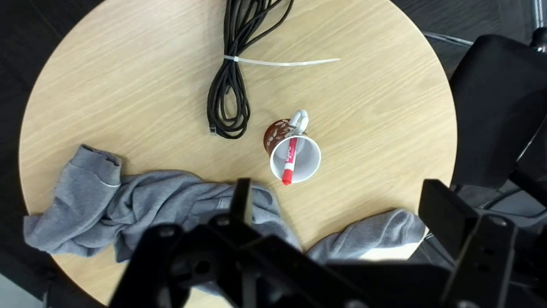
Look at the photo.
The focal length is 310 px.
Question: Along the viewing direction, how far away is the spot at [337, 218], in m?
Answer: Close to 0.755 m.

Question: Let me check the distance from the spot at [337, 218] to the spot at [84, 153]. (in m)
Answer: My estimate is 0.549 m.

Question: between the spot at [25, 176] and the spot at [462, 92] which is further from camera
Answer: The spot at [462, 92], it's more distant.

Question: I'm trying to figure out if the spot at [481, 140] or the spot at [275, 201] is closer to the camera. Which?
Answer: the spot at [275, 201]

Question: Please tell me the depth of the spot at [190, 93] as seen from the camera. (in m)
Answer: Roughly 0.562 m from the viewpoint.

